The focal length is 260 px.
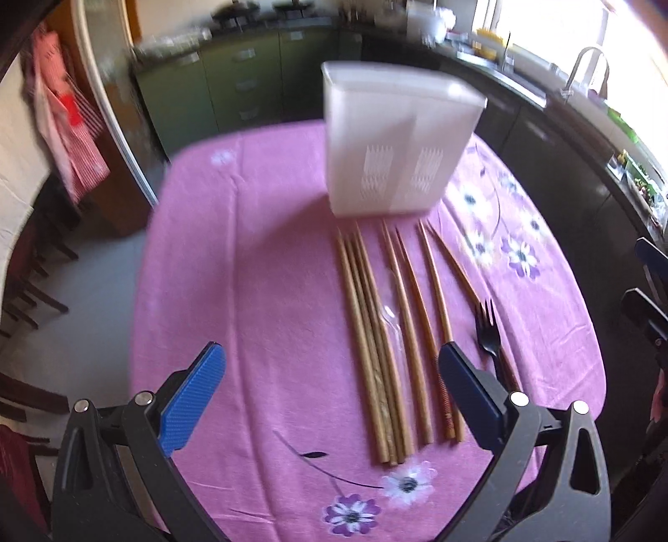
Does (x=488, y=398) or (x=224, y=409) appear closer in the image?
(x=488, y=398)

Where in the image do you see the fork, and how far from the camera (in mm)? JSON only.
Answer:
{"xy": [488, 333], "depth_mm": 223}

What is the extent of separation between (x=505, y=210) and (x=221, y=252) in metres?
0.40

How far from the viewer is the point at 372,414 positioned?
191 mm

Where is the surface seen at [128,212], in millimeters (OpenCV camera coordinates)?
(-1058, -324, 1009)

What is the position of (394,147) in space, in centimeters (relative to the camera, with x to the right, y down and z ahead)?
(5.7, -11.4, 20.7)

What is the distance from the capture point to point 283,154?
1.139ft

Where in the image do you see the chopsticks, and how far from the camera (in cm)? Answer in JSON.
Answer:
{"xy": [380, 342], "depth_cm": 22.1}

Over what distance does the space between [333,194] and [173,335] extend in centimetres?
21.9

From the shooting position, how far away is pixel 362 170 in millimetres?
231

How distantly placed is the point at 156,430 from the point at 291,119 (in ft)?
6.54

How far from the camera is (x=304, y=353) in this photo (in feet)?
0.71

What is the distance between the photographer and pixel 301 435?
181 mm

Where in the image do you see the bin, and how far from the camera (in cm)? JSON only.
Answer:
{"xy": [396, 146], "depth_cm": 20.6}

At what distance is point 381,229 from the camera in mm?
284

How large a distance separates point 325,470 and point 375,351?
116mm

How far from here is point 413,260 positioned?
0.872ft

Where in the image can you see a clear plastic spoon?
(390, 321)

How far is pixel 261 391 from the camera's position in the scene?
0.647ft

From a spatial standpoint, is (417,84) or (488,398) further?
(417,84)
